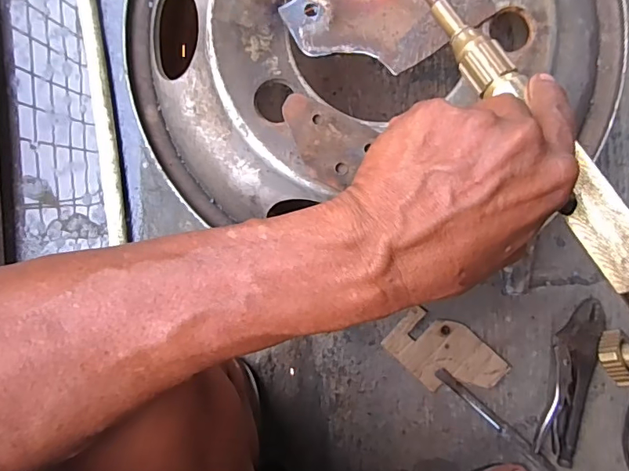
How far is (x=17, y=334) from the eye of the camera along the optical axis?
18.1 cm

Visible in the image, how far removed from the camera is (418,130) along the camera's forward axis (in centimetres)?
20.4

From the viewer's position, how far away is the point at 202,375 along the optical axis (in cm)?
26.4

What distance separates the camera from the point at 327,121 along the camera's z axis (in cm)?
37.3

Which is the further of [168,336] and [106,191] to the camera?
[106,191]

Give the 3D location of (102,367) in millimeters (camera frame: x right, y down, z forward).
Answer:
(-84, 52, 186)

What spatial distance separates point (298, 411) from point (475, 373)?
236 millimetres

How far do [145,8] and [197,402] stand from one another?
13.28 inches

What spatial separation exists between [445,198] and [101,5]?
562 millimetres

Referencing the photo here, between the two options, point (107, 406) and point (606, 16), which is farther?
point (606, 16)

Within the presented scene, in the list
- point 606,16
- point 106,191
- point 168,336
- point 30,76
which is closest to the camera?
point 168,336

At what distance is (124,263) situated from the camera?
0.20 meters

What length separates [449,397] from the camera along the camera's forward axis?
0.63 m

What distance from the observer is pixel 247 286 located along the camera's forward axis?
0.644 ft

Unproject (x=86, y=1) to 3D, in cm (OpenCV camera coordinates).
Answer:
(-27.8, -28.5, 56.9)

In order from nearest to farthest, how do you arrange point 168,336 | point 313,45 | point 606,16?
point 168,336, point 313,45, point 606,16

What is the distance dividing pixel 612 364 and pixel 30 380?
0.894ft

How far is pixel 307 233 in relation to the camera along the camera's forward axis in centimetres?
20.2

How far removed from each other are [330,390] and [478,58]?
475 millimetres

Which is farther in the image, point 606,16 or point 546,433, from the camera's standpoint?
point 546,433

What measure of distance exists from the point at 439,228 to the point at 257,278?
79 millimetres

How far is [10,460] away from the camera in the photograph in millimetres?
187

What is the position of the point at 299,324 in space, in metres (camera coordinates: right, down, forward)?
(-0.006, 0.037, 0.199)
